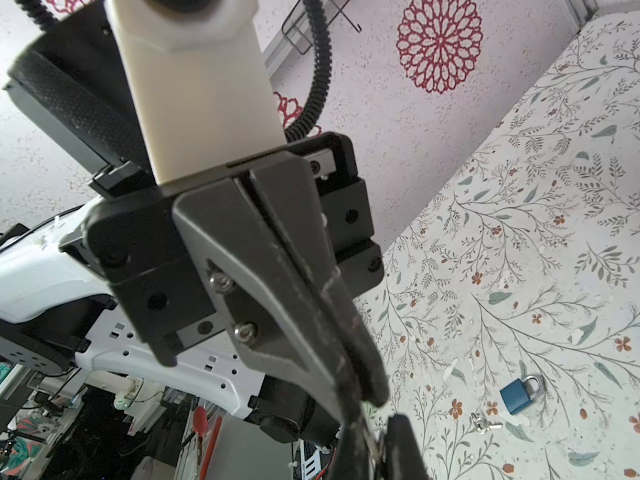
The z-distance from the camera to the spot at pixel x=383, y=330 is 56.8 centimeters.
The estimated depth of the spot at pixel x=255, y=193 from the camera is 11.8 centimeters.
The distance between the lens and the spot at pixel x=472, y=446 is 34.8 centimeters.
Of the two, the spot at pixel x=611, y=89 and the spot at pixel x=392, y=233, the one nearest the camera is the spot at pixel x=611, y=89.
